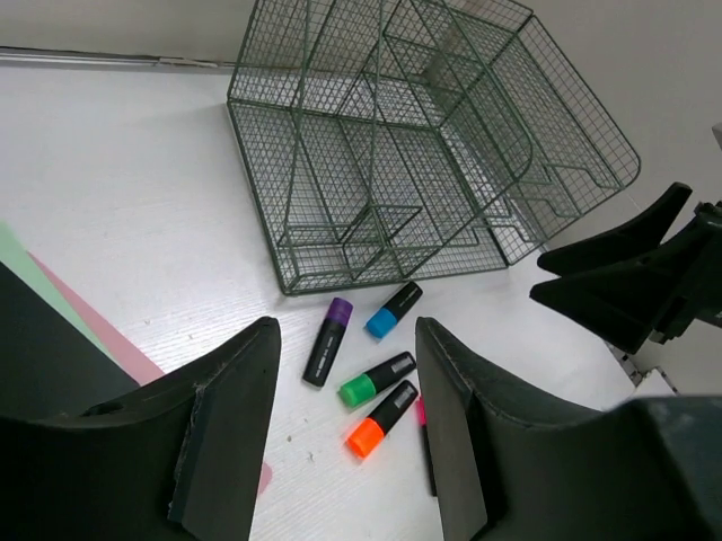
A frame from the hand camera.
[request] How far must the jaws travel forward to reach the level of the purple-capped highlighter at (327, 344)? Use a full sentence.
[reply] The purple-capped highlighter at (327, 344) lies ahead of the gripper tips, along the gripper axis, by 15.9 cm.
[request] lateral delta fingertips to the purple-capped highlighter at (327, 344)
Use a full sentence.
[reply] The side offset from the fingertips to the purple-capped highlighter at (327, 344) works out to 3.2 cm to the left.
